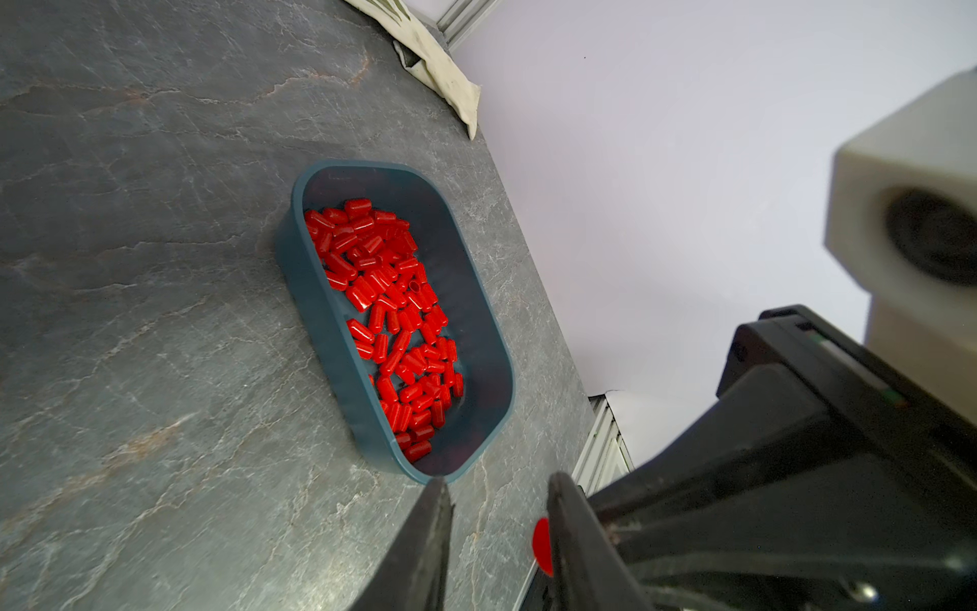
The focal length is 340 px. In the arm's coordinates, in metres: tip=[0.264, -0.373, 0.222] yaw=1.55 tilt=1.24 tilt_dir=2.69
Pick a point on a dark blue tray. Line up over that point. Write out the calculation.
Dark blue tray: pixel (331, 183)
Where the gripper would land: (229, 517)
Offset right in the image ≈ -0.023 m, ignoring height (the point only appears right of the landing spot because of the viewpoint)
Offset up in the image ≈ 0.213 m
Image right, in the arm's axes = (cos(yaw), sin(yaw)) = (cos(1.55), sin(1.55)) = (0.021, 1.000)
Image up, in the arm's axes = (-sin(yaw), cos(yaw)) = (-1.000, 0.021)
Move = offset right × image right + offset up × image up = -0.023 × (0.021, 1.000) + 0.213 × (-1.000, 0.021) = (-0.213, -0.019) m
New position = tip + move = (0.264, -0.373) + (-0.213, -0.019) = (0.051, -0.392) m
Length of the move = √((-0.213)² + (-0.019)²) = 0.214 m
Lined up already (within 0.02 m)? 0.214 ≥ 0.02, so no
